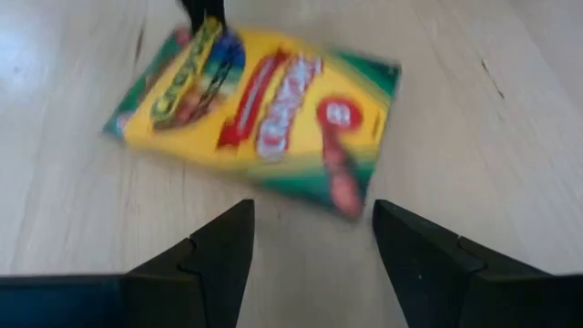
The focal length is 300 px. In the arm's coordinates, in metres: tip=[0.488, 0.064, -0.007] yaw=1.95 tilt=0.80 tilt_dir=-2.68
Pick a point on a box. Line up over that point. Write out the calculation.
Box: at (265, 109)
Spot straight below the gripper: (319, 213)
Error right in the picture: about -0.019 m
Error up in the picture: about 0.036 m
Picture right, in the arm's axes = (cos(yaw), sin(yaw)) = (cos(1.95), sin(1.95)) = (-0.370, 0.929)
Picture up, in the arm's axes = (-sin(yaw), cos(yaw)) = (-0.929, -0.370)
Move = error right * picture right + error up * picture up = -0.019 * (-0.370, 0.929) + 0.036 * (-0.929, -0.370) = (-0.026, -0.031) m
Goal = tip + move = (0.488, 0.064) + (-0.026, -0.031) = (0.462, 0.033) m
Length of the move = sqrt((-0.026)^2 + (-0.031)^2) = 0.040 m
Lined up to begin with (within 0.02 m)? 0.040 >= 0.02, so no
